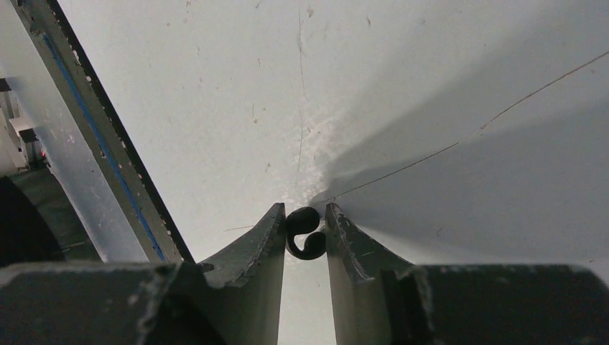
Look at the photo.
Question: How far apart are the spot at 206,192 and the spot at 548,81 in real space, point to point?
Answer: 21.4 centimetres.

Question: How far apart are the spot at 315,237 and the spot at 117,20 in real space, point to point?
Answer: 22.0 centimetres.

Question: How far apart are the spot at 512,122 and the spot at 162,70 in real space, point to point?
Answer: 20.9 centimetres.

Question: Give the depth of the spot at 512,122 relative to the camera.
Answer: 8.9 centimetres.

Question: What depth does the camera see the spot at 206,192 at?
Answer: 23.7 centimetres.

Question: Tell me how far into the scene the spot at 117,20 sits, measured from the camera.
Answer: 22.9 centimetres.

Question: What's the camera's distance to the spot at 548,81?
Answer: 8.0 centimetres.

